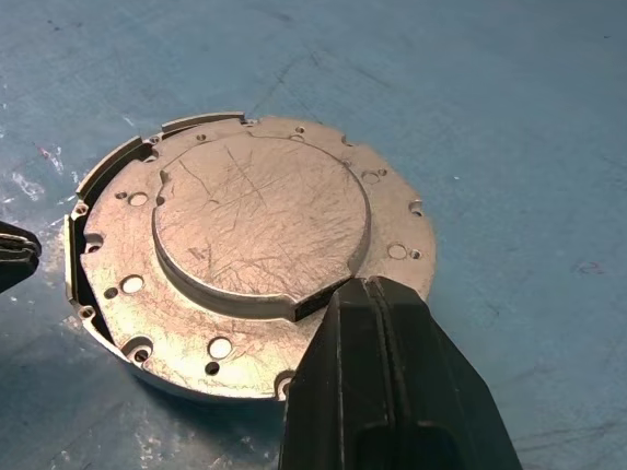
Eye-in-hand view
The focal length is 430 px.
Estimate the real-world distance between the point at <90, 433> and the point at <331, 273>. A rough figure will do.

0.09 meters

Estimate the real-world distance between the point at <468, 151> and the point at <178, 196>. A rough figure will do.

0.14 meters

Estimate the real-world distance between the point at <424, 68> and the point at <432, 134>. A rough figure will do.

0.05 meters

How far does the point at <90, 433> lie from the point of view of this shot? A rough figure will do.

0.13 meters

From where the camera stands, is the point at <432, 134> or the point at <331, 273> closer?

the point at <331, 273>

